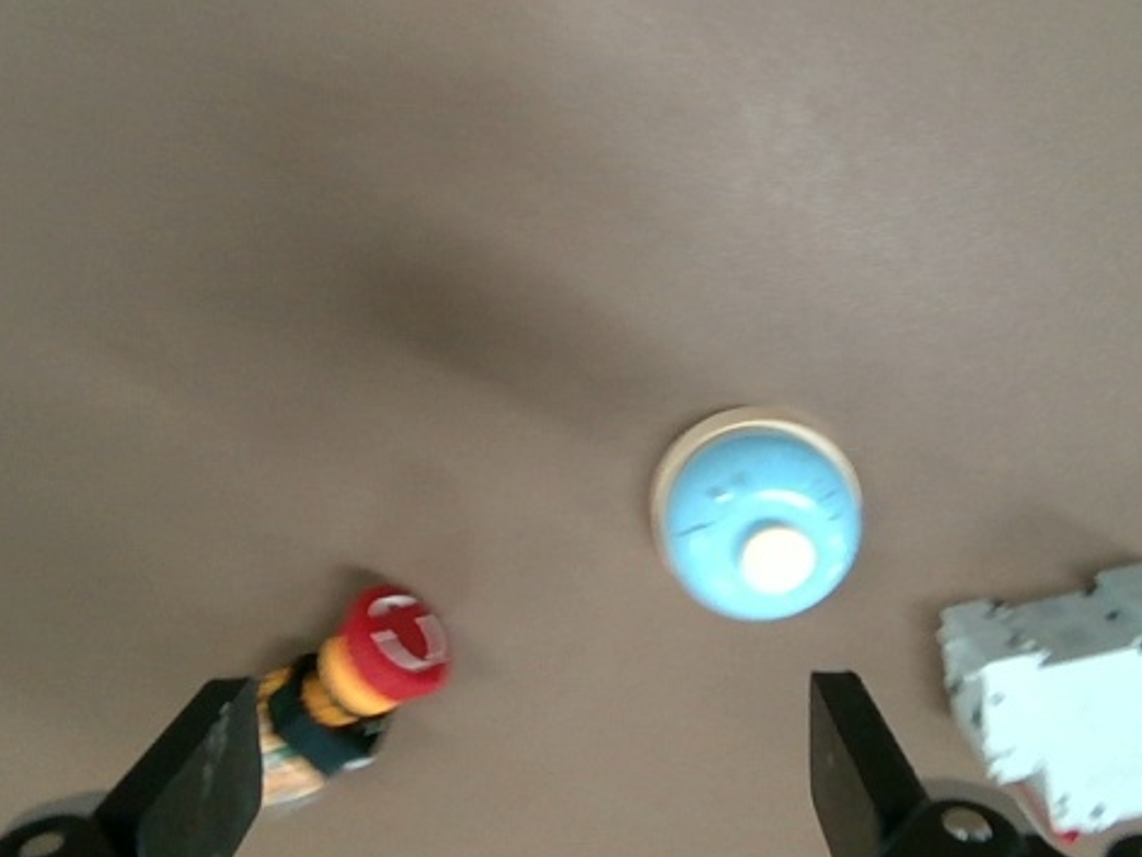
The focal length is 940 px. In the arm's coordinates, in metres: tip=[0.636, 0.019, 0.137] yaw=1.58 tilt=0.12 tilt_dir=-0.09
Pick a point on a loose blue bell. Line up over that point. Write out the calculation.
Loose blue bell: pixel (758, 516)
Spot straight below the gripper: (562, 440)
Error right in the picture ≈ 0.057 m
Error up in the picture ≈ -0.011 m
Picture right, in the arm's axes = (cos(yaw), sin(yaw)) = (cos(1.58), sin(1.58)) = (-0.009, 1.000)
Picture up, in the arm's axes = (-sin(yaw), cos(yaw)) = (-1.000, -0.009)
Move = error right × picture right + error up × picture up = 0.057 × (-0.009, 1.000) + (-0.011) × (-1.000, -0.009) = (0.010, 0.057) m
New position = tip + move = (0.636, 0.019) + (0.010, 0.057) = (0.646, 0.076) m
Distance to move = √(0.010² + 0.057²) = 0.058 m
Lined up before moving (within 0.02 m)? 0.058 ≥ 0.02, so no
